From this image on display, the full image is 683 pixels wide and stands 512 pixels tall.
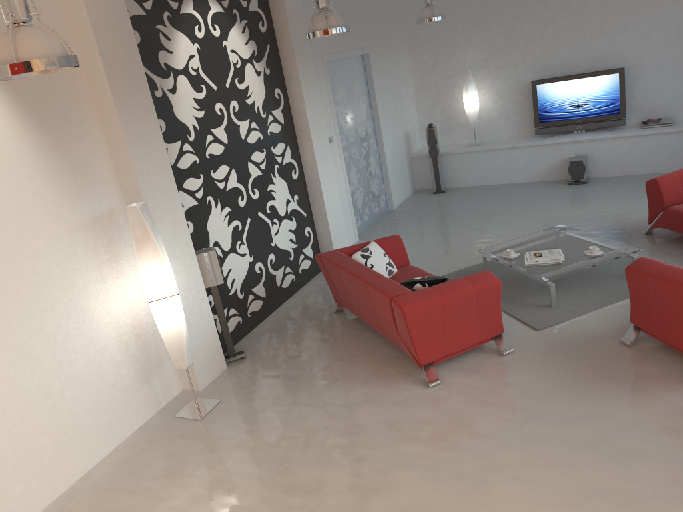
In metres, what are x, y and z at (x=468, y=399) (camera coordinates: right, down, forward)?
(0.93, 1.06, 4.35)

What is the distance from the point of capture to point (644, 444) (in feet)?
11.8

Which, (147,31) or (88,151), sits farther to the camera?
(147,31)

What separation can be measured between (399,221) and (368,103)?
1888 mm

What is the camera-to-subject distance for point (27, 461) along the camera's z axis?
396 centimetres

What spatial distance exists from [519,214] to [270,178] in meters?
3.70

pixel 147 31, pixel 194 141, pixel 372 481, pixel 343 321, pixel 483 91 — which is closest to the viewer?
pixel 372 481

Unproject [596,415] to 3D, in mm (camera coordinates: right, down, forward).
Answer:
(1689, 1058, 3917)

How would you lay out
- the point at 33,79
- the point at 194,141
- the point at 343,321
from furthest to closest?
the point at 343,321
the point at 194,141
the point at 33,79

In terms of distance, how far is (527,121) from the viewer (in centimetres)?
999

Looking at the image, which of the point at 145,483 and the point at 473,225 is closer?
the point at 145,483

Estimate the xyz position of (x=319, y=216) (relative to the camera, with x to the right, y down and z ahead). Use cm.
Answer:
(-27, -49, 733)

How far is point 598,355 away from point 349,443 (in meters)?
2.06

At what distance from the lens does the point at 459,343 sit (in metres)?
4.75

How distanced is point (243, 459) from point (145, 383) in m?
1.23

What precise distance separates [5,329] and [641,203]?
7328 mm

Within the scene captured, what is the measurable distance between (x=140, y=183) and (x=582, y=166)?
6866 millimetres

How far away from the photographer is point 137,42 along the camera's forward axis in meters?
4.87

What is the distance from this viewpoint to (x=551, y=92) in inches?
372

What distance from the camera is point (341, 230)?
7622 mm

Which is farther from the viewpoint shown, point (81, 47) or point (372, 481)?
point (81, 47)

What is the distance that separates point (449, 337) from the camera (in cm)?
469

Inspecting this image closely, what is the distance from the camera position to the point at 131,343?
476cm
